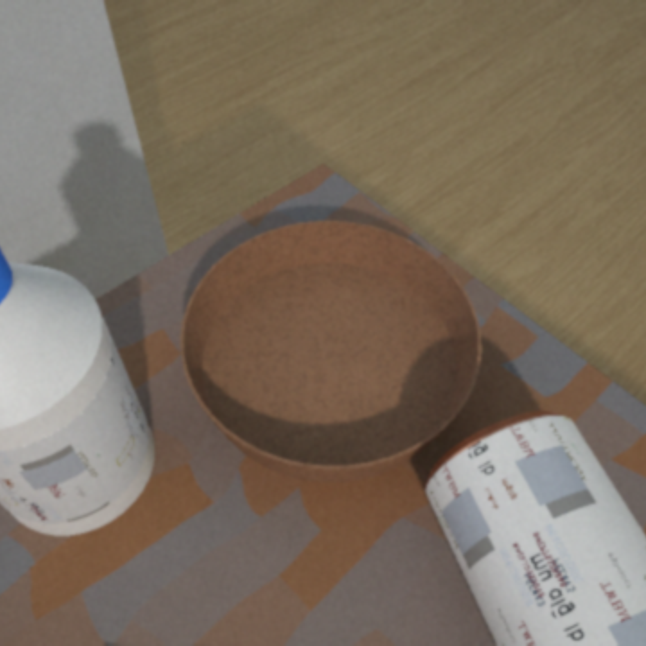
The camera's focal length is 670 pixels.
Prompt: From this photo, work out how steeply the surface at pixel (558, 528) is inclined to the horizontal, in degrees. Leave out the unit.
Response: 12

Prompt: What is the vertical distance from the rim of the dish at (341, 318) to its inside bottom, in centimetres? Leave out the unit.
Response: 3

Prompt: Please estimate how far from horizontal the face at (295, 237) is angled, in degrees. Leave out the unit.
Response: 79

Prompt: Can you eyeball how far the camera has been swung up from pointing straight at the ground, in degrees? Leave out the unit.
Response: 36

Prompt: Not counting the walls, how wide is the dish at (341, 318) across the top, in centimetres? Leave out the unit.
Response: 14

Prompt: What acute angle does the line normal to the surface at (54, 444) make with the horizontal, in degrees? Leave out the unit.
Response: 0

